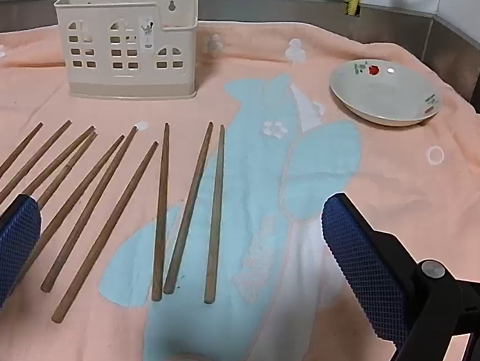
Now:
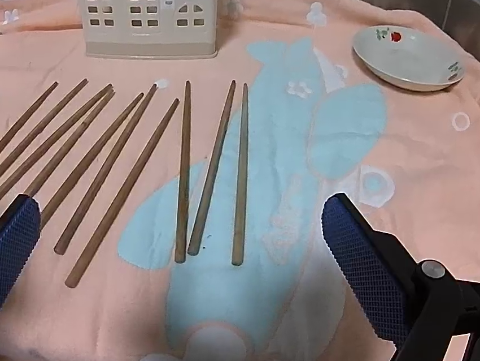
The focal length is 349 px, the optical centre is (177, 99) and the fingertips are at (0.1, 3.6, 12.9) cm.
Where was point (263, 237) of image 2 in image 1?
[234, 277]
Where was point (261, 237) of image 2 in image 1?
[232, 277]
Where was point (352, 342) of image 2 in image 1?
out of view
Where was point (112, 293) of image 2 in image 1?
[95, 329]
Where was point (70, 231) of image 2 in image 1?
[55, 270]
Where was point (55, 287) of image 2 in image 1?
[43, 322]
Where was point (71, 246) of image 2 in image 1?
[56, 285]
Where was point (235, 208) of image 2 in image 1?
[208, 249]
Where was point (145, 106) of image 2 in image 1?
[126, 148]
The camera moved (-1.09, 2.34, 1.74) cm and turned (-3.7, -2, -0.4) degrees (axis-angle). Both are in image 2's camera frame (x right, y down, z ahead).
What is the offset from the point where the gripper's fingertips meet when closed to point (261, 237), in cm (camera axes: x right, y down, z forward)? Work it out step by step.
Match in image 1: (232, 277)
Lens distortion: too large to triangulate
Depth ≈ 24.8 cm
Right of the camera ≈ 6.5 cm
Down from the camera ≈ 10.6 cm
Offset = (right, down, depth) - fingertips = (6.5, 10.6, 24.8) - (0.1, 3.6, 12.9) = (6.4, 7.0, 11.9) cm
Would the fingertips close on that exact spot? no
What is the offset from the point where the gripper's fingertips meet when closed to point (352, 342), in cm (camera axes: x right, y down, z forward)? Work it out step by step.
Match in image 1: out of view, so can't triangulate
Depth ≈ 16.8 cm
Right of the camera ≈ 11.6 cm
Down from the camera ≈ 16.1 cm
Offset = (right, down, depth) - fingertips = (11.6, 16.1, 16.8) - (0.1, 3.6, 12.9) = (11.5, 12.5, 3.9) cm
Would the fingertips close on that exact spot? no
